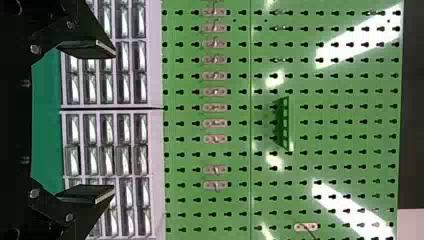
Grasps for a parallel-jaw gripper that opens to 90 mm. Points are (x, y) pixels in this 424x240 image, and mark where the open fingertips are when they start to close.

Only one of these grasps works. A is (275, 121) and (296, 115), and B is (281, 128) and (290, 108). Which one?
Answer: A

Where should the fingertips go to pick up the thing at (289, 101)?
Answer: [[276, 123], [297, 123]]

